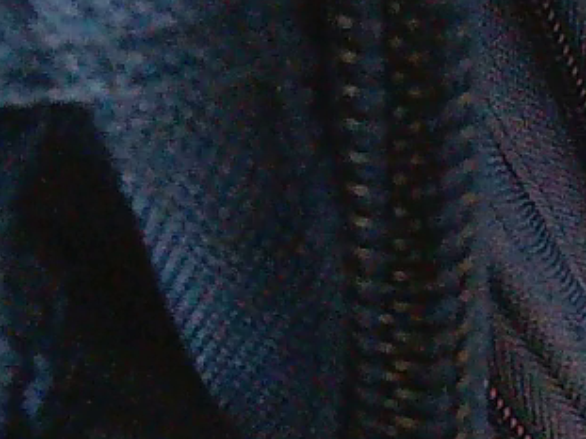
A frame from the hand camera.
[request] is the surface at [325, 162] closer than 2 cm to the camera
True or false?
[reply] False.
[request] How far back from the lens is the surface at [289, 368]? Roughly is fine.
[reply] 6 cm.
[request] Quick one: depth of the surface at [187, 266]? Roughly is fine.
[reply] 6 cm.
